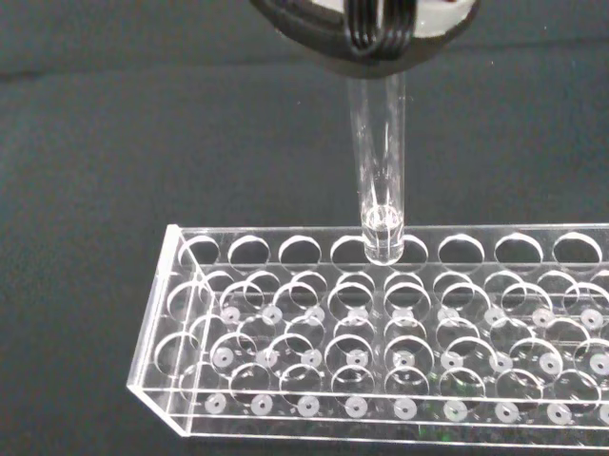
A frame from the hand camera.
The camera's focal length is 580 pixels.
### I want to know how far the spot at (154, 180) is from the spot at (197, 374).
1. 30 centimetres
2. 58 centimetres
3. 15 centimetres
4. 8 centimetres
3

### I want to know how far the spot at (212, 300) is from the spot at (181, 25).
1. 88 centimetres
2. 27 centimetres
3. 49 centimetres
2

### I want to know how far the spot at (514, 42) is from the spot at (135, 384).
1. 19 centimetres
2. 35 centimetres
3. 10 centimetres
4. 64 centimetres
2

